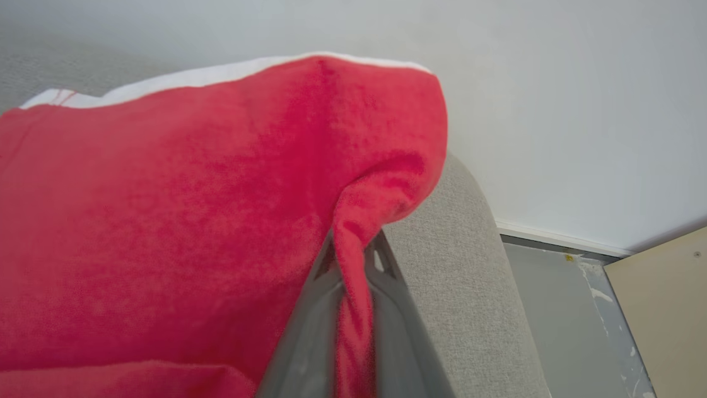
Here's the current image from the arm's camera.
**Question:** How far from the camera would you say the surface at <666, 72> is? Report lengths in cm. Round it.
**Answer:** 33 cm, roughly.

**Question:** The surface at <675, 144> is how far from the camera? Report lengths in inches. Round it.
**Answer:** Looks like 16 in.

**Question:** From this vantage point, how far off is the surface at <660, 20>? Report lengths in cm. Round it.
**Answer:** Estimated at 29 cm.

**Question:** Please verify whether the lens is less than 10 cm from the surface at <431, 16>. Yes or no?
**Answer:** no

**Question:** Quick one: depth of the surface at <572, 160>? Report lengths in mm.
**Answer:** About 443 mm.

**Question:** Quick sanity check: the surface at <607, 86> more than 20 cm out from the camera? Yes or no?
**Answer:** yes

